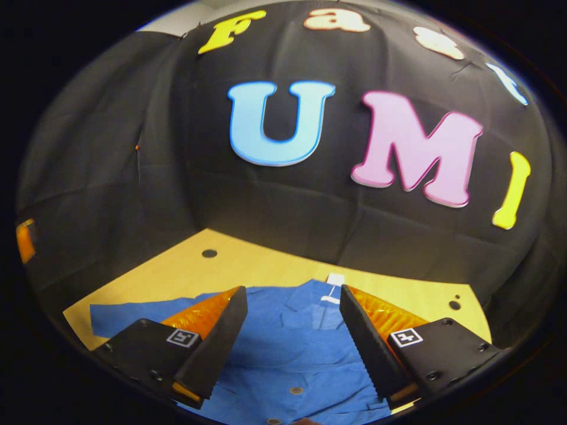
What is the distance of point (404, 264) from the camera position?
0.513 metres

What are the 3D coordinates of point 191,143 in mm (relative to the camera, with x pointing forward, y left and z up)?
(608, 350, 298)

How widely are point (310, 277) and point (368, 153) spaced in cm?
42.9

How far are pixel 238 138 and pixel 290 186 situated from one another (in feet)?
0.790

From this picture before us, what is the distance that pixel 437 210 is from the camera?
1.348 feet

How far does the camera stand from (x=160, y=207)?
642 millimetres

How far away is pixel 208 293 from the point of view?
412mm

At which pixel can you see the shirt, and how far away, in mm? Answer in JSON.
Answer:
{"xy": [289, 347], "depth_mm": 250}

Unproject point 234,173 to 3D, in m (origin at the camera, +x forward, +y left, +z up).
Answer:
(0.603, 0.165, 0.147)

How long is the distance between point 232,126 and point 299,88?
0.804 feet

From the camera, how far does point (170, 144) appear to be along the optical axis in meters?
0.587

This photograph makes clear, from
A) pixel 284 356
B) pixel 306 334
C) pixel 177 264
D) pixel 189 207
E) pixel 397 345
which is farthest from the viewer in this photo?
pixel 189 207

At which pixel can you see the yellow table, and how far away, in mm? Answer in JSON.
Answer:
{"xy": [264, 265], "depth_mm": 567}

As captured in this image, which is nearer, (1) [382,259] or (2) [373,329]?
(2) [373,329]

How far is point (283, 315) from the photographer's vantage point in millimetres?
340

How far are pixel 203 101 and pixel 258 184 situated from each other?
0.407m

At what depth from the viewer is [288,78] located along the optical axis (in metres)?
0.417

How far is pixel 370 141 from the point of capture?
422mm

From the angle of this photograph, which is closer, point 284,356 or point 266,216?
point 284,356
